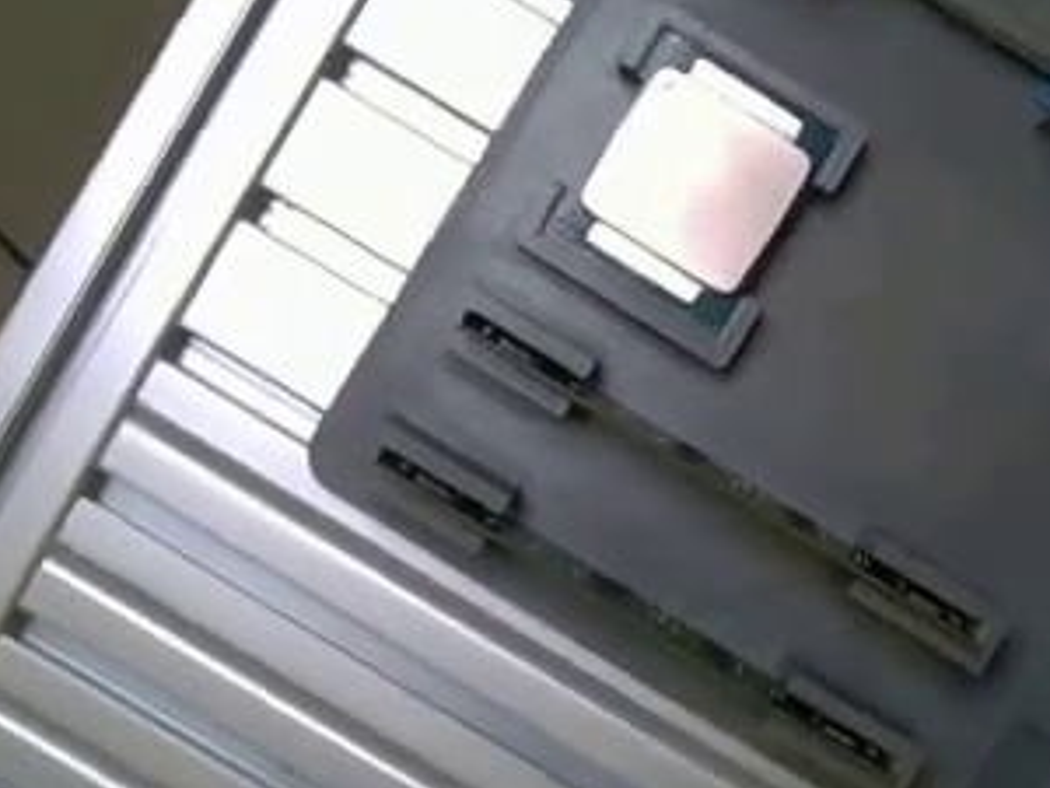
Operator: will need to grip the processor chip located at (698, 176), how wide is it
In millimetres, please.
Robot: 43 millimetres
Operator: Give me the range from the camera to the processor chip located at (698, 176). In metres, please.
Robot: 0.312 metres
